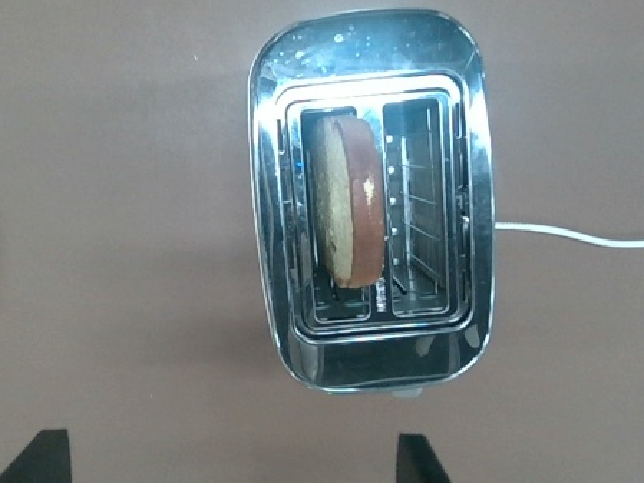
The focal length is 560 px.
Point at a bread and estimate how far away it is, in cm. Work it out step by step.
Position in the image: (347, 184)
Edge pixels: (342, 115), (355, 287)
Apparent size = √((355 - 342)² + (287 - 115)²) = 172 px
True size ≈ 10.1 cm
Distance from the camera = focal length × true size / apparent size = 560 × 10.1 / 172 = 32.9 cm
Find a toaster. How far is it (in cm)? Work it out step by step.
Position in the image: (402, 70)
Edge pixels: (361, 11), (385, 390)
Apparent size = √((385 - 361)² + (390 - 11)²) = 380 px
True size ≈ 24.8 cm
Distance from the camera = focal length × true size / apparent size = 560 × 24.8 / 380 = 36.5 cm
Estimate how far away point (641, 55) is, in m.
0.514
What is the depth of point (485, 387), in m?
0.568
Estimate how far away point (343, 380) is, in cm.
37.7
